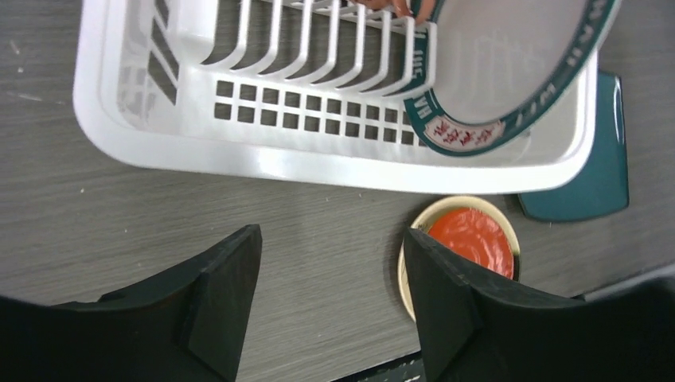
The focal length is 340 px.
Q: Teleop check — nudging the hand 300 millimetres forward, would it still be short of the plate seen at [516, 45]?
A: no
Q: Relative to my fingertips, how far to the side is the plate seen at [516, 45]? (Unit: millimetres)
A: 127 millimetres right
